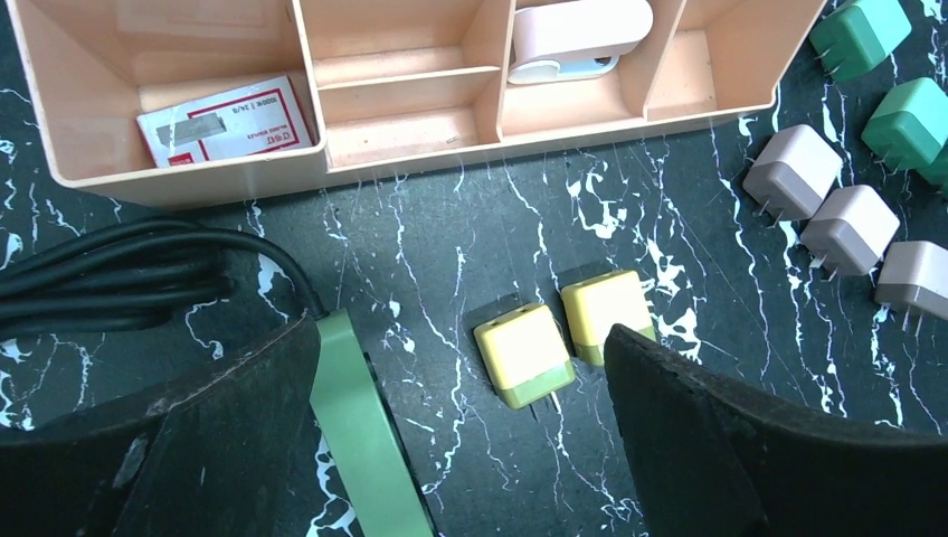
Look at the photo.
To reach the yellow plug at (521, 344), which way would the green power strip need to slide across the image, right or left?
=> Right
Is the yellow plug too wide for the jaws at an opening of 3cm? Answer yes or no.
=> Yes
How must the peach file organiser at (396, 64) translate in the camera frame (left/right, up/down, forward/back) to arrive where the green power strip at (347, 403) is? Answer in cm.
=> Left: 1.6cm / down: 16.4cm / back: 3.6cm
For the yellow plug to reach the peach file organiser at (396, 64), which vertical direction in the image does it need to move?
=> Up
